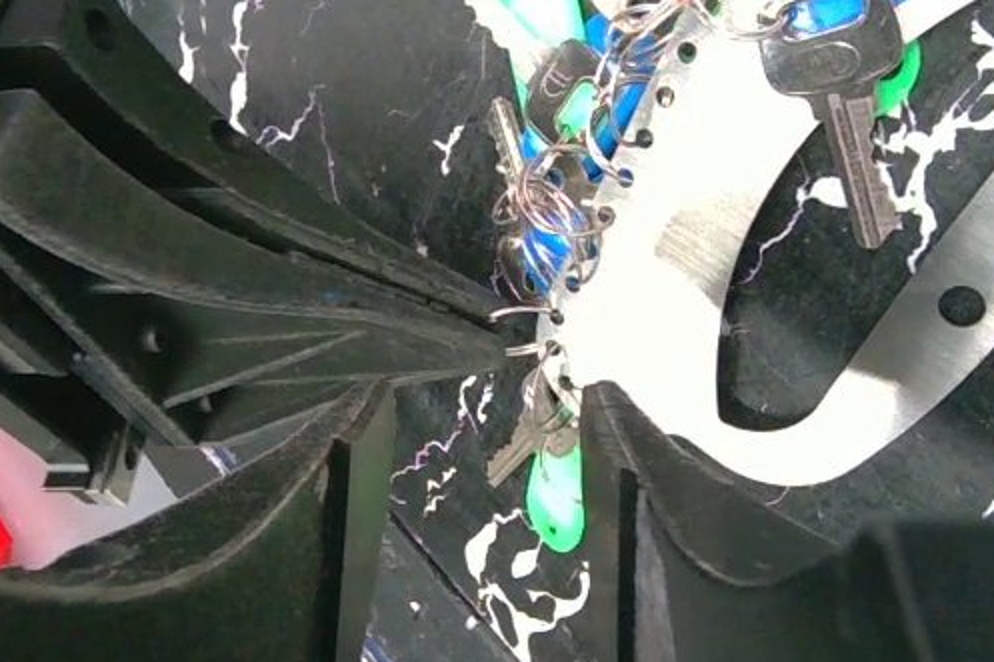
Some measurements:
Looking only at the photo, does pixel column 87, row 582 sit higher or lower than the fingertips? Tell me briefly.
Pixel column 87, row 582 is lower in the photo.
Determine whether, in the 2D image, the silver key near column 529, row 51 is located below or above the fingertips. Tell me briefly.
In the 2D image, the silver key near column 529, row 51 is above the fingertips.
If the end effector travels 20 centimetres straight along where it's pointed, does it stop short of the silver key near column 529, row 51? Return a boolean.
false
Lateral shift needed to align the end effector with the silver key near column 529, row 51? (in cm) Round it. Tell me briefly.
1 centimetre right, approximately.
